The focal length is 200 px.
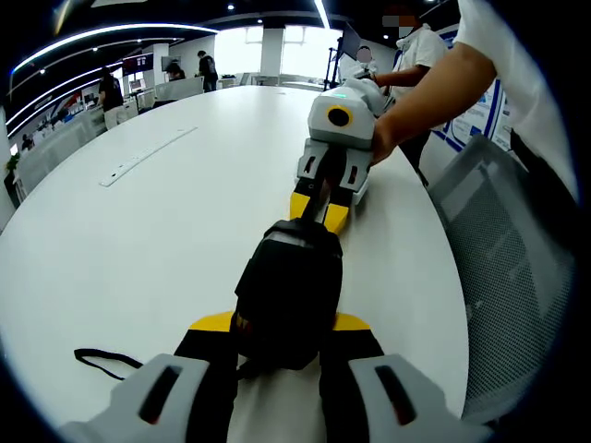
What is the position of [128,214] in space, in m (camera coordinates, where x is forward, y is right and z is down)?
(0.193, -0.208, -0.014)

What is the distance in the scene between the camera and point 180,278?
150mm

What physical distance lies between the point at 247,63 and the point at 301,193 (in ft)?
19.687

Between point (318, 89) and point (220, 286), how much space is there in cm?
335.4

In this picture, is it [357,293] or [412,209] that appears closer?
[357,293]

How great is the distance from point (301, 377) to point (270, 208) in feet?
0.583

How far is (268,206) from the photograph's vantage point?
22.9cm

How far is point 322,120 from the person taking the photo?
18.4cm

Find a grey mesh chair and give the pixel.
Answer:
[517, 258]

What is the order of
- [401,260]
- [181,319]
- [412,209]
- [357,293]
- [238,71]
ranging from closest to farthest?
1. [181,319]
2. [357,293]
3. [401,260]
4. [412,209]
5. [238,71]

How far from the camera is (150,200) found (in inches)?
8.54

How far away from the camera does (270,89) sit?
1234 mm

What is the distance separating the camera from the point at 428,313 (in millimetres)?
143

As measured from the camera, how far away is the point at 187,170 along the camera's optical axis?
27.6 cm

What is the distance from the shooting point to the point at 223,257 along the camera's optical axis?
17.2 centimetres

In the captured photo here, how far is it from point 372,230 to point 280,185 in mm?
136

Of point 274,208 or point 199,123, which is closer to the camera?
point 274,208

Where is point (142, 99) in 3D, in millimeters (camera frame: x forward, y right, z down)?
(2187, -2590, -2253)
